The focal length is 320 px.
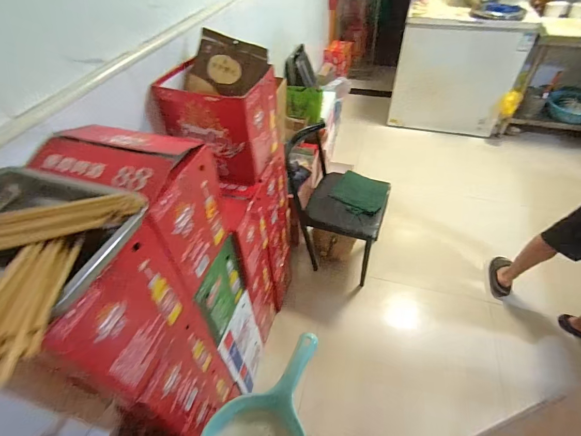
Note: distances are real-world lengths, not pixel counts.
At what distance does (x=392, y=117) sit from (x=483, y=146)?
0.69 meters

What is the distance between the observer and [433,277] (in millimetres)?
1726

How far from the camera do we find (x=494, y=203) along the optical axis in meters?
2.50

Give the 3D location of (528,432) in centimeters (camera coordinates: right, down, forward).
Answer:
(51.3, 46.3, 68.4)

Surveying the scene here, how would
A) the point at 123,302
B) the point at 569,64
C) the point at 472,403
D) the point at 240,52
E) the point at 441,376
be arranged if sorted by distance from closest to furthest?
the point at 123,302, the point at 240,52, the point at 472,403, the point at 441,376, the point at 569,64

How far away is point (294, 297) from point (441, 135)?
1711 mm

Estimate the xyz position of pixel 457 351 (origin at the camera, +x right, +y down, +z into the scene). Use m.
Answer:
(0.767, 0.610, 1.457)

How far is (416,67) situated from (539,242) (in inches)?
55.96

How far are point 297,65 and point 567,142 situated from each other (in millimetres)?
1935

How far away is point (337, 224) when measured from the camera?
1.41 m

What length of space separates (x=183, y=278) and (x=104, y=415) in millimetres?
360

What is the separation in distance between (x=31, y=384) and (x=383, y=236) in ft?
5.55

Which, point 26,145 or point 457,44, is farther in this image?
point 457,44

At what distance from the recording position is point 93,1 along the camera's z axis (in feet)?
2.47

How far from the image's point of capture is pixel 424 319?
5.336 feet

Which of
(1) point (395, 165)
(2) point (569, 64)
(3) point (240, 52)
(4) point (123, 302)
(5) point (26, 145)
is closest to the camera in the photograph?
(4) point (123, 302)

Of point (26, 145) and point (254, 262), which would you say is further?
point (254, 262)

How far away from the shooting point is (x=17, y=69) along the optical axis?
645 millimetres

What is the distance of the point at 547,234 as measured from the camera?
135.0 cm

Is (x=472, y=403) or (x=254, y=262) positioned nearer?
(x=254, y=262)

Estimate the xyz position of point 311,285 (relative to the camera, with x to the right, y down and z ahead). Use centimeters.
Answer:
(11.0, 35.8, 167.5)

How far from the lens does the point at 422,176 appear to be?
2.58 m

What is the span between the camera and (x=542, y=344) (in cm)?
135.0
